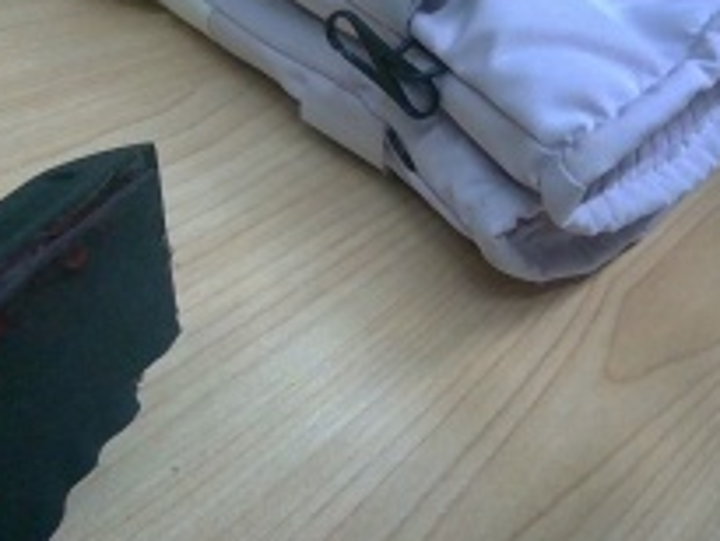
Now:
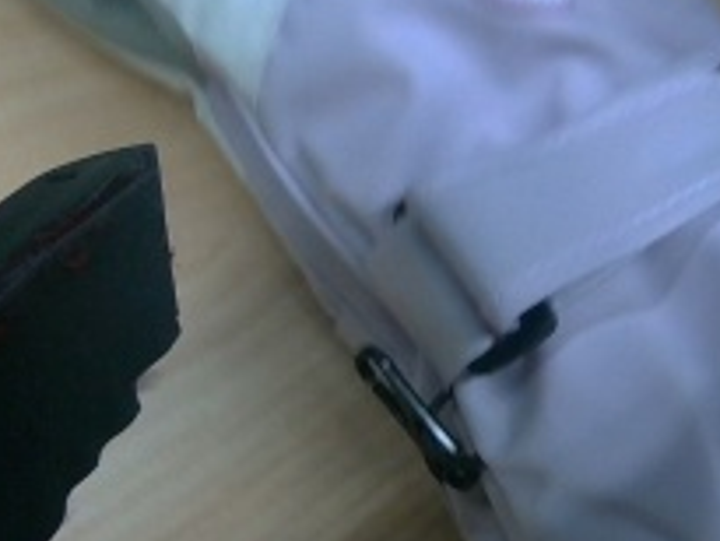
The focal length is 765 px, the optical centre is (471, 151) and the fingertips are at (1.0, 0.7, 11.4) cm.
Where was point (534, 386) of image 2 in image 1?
out of view
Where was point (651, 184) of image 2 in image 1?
out of view
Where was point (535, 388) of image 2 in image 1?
out of view
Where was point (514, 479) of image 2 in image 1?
[469, 56]
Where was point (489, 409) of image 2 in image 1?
[443, 24]
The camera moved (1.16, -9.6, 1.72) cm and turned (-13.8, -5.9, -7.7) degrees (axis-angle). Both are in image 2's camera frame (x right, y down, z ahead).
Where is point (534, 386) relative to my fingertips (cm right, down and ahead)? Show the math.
In image 1: out of view, so can't triangulate
Depth ≈ 11.6 cm
Right of the camera = (x − centre x) × depth ÷ focal length = (534 − 471) × 11.6 ÷ 765 = 1.0 cm
Down from the camera = (y − centre y) × depth ÷ focal length = (386 − 151) × 11.6 ÷ 765 = 3.6 cm
Offset = (right, down, depth) − fingertips = (1.0, 3.6, 11.6) − (1.0, 0.7, 11.4) = (0.0, 2.9, 0.2) cm
Is that point where the fingertips would close? no
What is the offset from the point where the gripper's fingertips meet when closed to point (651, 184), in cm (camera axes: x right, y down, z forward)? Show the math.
In image 1: out of view, so can't triangulate
Depth ≈ 12.2 cm
Right of the camera = (x − centre x) × depth ÷ focal length = (651 − 471) × 12.2 ÷ 765 = 2.9 cm
Down from the camera = (y − centre y) × depth ÷ focal length = (184 − 151) × 12.2 ÷ 765 = 0.5 cm
Offset = (right, down, depth) − fingertips = (2.9, 0.5, 12.2) − (1.0, 0.7, 11.4) = (1.9, -0.2, 0.8) cm
Is that point where the fingertips would close? maybe
